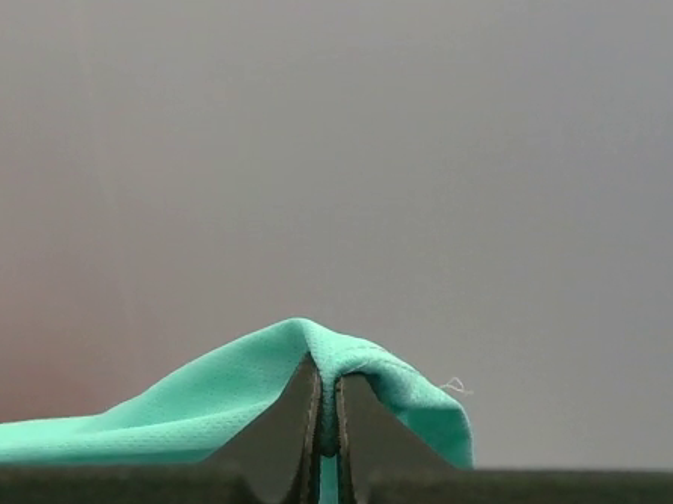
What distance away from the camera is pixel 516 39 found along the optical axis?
60.8cm

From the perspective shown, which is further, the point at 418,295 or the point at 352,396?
the point at 418,295

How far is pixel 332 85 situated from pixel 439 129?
13.1cm

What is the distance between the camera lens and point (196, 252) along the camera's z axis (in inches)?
31.72

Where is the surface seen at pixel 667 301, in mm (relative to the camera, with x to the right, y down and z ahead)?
(362, 54, 642)

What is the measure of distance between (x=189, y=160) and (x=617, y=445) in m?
0.644

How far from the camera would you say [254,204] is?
75.7 cm

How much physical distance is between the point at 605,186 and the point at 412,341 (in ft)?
0.953

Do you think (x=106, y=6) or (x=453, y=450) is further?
(x=106, y=6)

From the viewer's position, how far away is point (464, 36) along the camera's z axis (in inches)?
24.52

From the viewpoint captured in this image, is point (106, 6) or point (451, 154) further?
point (106, 6)

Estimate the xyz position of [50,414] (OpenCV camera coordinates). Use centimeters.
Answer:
(-49.3, 28.0, 100.0)

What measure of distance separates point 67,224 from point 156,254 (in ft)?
0.472

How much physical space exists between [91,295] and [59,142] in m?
0.225

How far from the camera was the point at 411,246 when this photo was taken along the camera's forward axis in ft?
2.335

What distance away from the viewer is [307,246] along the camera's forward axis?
0.754 metres

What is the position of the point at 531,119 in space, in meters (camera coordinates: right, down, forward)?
(0.204, -0.137, 0.627)

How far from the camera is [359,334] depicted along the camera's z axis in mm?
772

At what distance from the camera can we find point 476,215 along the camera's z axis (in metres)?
0.676

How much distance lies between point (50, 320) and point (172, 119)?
0.405 meters

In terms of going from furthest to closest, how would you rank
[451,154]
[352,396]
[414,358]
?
[414,358] → [451,154] → [352,396]

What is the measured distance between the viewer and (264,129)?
721mm

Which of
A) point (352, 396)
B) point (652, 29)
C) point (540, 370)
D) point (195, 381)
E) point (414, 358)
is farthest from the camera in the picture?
point (414, 358)
